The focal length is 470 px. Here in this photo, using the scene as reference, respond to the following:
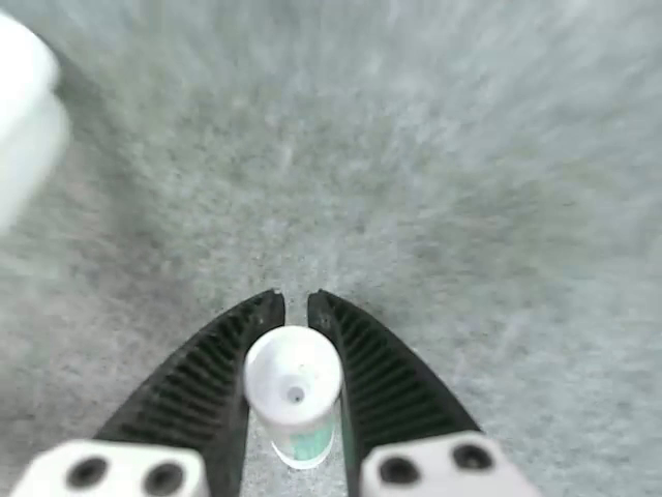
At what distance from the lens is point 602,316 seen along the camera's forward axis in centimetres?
15.5

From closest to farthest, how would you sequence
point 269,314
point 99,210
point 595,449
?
point 269,314 → point 99,210 → point 595,449

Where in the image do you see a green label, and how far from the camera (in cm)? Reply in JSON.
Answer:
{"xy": [310, 444], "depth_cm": 11.7}

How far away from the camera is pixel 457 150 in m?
0.131

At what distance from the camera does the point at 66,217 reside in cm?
14.7

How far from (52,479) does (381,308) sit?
0.351ft

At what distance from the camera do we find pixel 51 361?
0.578 ft

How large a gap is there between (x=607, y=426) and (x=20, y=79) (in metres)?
0.221

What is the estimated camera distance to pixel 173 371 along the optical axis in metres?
0.099

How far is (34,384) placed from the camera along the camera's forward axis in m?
0.182

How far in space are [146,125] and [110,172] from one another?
0.064ft

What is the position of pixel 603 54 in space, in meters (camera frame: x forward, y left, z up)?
(0.117, -0.069, 0.047)

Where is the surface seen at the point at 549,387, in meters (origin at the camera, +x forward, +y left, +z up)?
(0.171, -0.081, -0.052)

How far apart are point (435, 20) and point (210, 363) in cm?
9.7

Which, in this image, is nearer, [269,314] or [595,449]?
[269,314]

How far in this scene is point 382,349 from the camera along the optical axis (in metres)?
0.110

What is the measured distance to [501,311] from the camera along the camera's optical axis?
0.156 meters

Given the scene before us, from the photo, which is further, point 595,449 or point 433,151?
point 595,449
